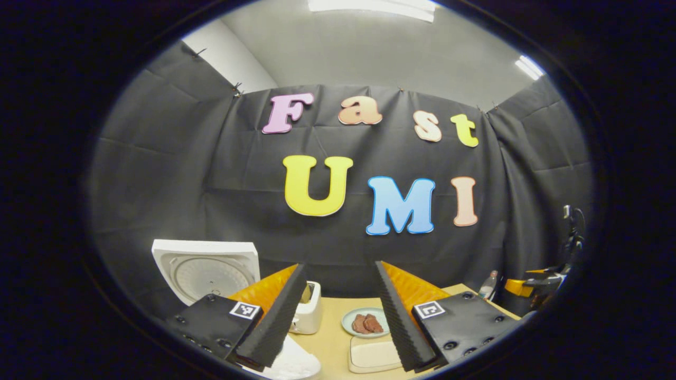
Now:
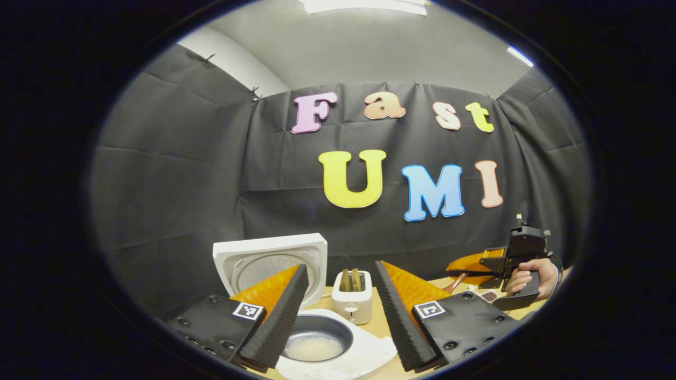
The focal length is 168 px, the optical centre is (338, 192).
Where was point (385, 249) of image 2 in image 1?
[343, 261]
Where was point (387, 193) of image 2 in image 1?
[351, 203]
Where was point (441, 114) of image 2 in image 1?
[422, 124]
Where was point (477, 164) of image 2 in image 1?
[454, 180]
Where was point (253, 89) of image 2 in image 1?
[236, 85]
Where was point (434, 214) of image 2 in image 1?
[399, 229]
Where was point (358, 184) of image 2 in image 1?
[320, 192]
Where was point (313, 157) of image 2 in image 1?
[279, 159]
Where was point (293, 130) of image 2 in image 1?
[264, 129]
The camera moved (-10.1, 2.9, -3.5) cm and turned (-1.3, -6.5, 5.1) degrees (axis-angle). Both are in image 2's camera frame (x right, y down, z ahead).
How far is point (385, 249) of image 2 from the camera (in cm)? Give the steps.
In image 1: (343, 261)
Lens distortion: too large to triangulate
Depth ≈ 82.2 cm
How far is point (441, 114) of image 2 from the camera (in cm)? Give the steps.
In image 1: (422, 124)
Lens distortion: too large to triangulate
Depth ≈ 81.2 cm
